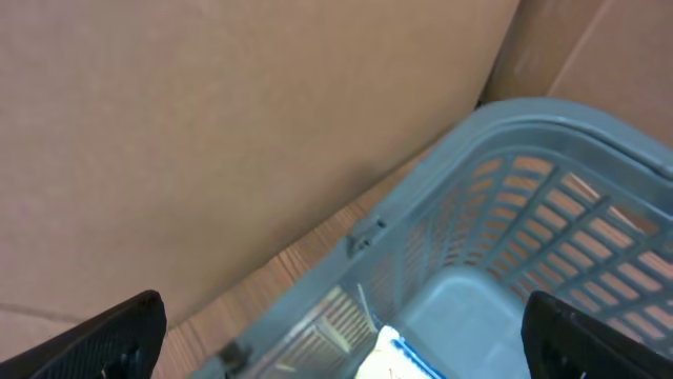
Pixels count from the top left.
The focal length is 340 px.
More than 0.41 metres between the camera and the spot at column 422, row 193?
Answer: Nope
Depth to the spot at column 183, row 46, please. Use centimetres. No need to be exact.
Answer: 23 centimetres
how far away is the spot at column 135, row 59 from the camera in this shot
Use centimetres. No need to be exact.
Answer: 21 centimetres
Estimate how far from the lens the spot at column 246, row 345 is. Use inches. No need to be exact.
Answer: 7 inches
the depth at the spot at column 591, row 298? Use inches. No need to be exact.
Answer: 12 inches
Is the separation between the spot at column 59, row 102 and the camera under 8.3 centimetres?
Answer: Nope
